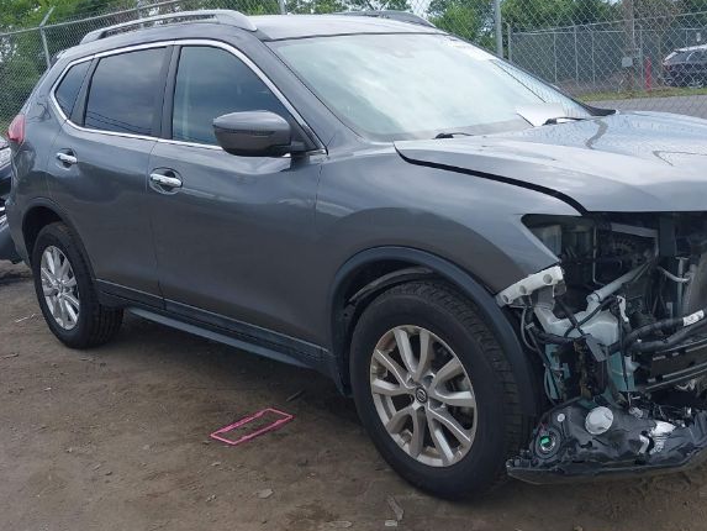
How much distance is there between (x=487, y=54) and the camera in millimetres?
4783

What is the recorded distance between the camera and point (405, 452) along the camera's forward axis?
3416 mm

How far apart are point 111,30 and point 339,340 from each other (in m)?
2.87

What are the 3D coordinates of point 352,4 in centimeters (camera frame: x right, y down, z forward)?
(-1, -293, 989)

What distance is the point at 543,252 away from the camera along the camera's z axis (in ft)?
9.40

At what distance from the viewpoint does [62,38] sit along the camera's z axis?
1546 centimetres

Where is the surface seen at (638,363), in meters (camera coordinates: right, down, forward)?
(0.94, 0.33, 2.89)

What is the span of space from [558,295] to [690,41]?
20.7 ft

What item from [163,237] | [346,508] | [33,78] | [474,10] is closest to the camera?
[346,508]

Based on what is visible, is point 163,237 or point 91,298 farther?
point 91,298

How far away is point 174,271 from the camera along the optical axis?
14.5 feet

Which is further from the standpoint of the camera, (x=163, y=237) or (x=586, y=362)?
(x=163, y=237)

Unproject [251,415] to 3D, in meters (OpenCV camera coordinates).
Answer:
(-0.51, 0.74, 4.40)

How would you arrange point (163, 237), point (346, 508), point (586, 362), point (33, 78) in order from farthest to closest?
point (33, 78) → point (163, 237) → point (346, 508) → point (586, 362)

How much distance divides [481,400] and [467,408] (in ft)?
0.44

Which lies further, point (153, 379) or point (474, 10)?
point (474, 10)

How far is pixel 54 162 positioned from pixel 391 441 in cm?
287

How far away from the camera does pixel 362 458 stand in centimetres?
383

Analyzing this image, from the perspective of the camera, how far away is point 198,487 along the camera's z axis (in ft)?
12.2

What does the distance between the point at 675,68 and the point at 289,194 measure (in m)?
5.88

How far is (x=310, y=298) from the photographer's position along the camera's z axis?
3.69 m

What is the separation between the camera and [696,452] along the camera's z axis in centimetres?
285

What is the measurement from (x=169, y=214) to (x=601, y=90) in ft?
19.6
